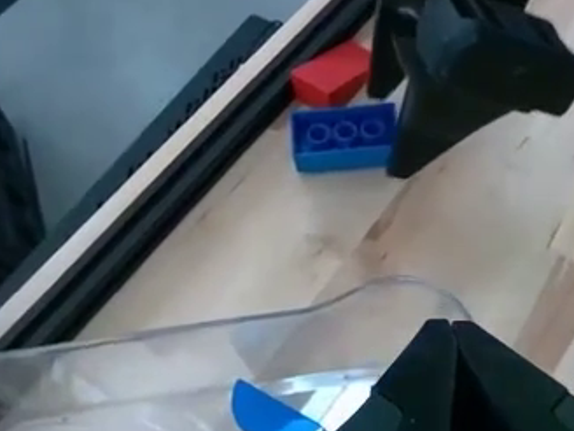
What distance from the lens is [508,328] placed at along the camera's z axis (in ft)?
0.956

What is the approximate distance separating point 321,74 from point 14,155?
122.5cm

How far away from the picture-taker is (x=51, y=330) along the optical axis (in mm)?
319

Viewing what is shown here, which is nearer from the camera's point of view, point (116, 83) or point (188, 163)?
point (188, 163)

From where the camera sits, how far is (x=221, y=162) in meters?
0.360

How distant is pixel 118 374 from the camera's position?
317 millimetres

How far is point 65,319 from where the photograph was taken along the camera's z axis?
1.053 ft

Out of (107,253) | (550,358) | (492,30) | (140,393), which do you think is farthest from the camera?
(107,253)

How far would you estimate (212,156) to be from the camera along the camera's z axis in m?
0.351

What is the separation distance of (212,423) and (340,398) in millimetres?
66

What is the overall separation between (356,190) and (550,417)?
28.7 cm

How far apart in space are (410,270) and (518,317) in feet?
0.217

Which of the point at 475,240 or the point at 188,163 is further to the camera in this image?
the point at 188,163

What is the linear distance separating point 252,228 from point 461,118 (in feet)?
0.498

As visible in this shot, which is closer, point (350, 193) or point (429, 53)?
point (429, 53)

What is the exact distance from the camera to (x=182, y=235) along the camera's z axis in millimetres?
349

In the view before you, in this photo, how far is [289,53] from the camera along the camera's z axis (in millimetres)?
376

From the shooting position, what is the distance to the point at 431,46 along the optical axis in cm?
18.5

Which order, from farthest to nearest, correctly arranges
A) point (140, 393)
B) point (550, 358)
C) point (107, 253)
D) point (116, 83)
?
point (116, 83) > point (107, 253) > point (140, 393) > point (550, 358)

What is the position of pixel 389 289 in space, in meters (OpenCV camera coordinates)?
(0.058, 0.042, 0.313)

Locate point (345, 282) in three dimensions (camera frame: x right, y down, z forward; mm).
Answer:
(34, 38, 320)

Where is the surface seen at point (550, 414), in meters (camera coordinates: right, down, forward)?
(0.031, 0.024, 0.062)

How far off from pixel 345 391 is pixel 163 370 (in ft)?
0.319
